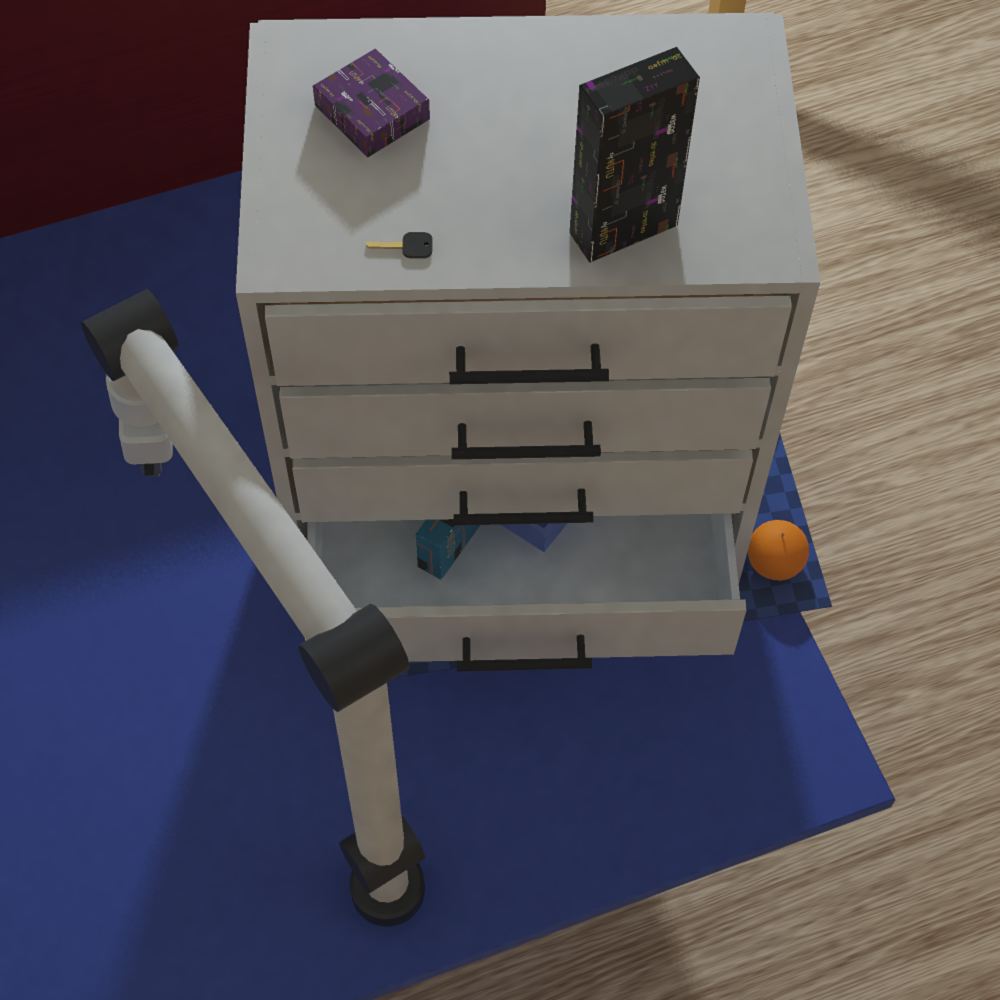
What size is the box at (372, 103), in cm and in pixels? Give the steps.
True size: about 8.1 cm
Opposite edges: (339, 70), (404, 134)
Apparent size = sqrt((404 - 339)^2 + (134 - 70)^2) = 91 px
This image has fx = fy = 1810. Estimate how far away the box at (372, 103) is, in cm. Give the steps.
Depth = focal length * true size / apparent size = 1810 * 8.1 / 91 = 161.1 cm
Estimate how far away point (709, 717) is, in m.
2.006
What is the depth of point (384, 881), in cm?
177.2
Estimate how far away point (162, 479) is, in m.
2.150
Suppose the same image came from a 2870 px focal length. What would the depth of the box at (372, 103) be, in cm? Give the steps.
Depth = focal length * true size / apparent size = 2870 * 8.1 / 91 = 255.5 cm
